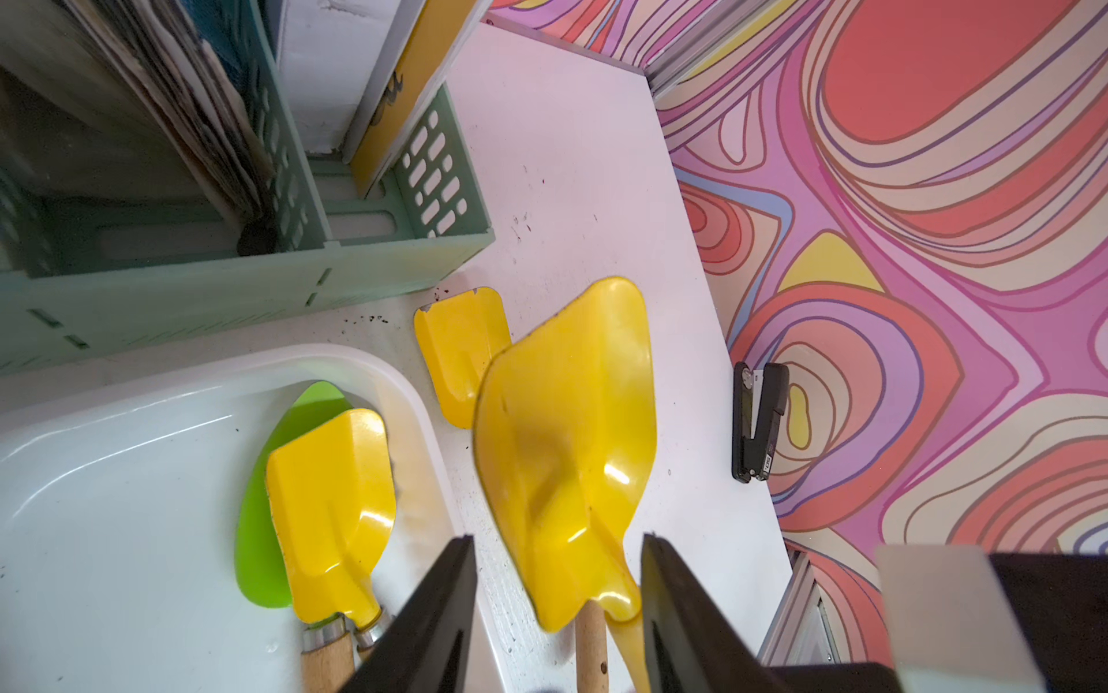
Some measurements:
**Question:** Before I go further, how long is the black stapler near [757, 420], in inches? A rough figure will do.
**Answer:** 6

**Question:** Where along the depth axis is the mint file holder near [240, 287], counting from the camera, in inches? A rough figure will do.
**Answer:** 6

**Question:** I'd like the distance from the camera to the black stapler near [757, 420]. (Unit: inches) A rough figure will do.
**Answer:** 20

